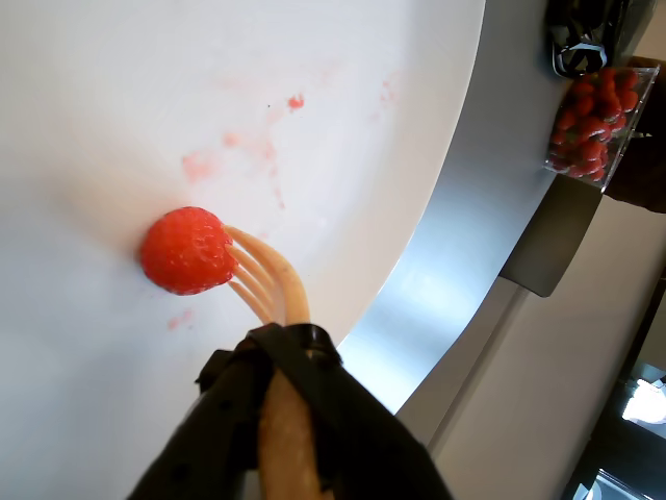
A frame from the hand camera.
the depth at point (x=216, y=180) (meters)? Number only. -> 0.204
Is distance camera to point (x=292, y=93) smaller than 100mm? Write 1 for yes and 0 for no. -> 0
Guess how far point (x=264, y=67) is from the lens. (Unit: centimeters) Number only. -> 20.1
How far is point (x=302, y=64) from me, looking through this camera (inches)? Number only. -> 8.5
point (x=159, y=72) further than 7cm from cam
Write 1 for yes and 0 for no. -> 1
